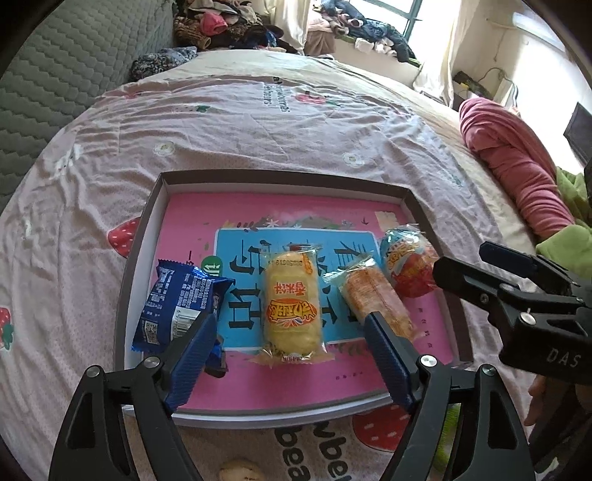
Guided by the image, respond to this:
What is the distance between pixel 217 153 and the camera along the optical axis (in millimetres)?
264

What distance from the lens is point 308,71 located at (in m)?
0.693

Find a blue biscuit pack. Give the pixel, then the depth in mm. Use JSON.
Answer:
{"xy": [177, 299], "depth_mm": 150}

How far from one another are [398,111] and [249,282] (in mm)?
674

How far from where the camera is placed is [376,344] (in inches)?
3.79

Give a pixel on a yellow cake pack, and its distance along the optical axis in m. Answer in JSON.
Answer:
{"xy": [292, 302], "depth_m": 0.163}

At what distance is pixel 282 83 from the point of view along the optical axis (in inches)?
19.17

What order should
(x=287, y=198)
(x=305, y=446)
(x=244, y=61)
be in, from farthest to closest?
(x=244, y=61)
(x=287, y=198)
(x=305, y=446)

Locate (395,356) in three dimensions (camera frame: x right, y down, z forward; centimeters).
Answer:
(4.1, 4.1, 7.9)

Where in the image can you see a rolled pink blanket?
(517, 159)

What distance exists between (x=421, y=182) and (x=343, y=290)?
10.01 inches

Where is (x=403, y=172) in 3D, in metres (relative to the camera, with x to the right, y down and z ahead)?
(0.182, -0.133, 0.325)

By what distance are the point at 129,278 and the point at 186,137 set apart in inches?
9.15

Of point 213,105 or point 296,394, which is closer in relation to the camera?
point 296,394

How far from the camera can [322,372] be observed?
0.165 metres

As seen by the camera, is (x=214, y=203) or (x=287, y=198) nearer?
(x=214, y=203)

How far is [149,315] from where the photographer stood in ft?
0.455

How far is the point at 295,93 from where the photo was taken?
1.480 ft

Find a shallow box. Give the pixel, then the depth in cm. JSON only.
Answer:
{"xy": [281, 178], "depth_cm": 24.3}

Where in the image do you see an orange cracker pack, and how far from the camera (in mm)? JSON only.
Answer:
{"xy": [374, 296], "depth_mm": 177}

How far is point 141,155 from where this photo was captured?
9.99 inches

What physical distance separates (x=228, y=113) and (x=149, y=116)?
16.2 centimetres
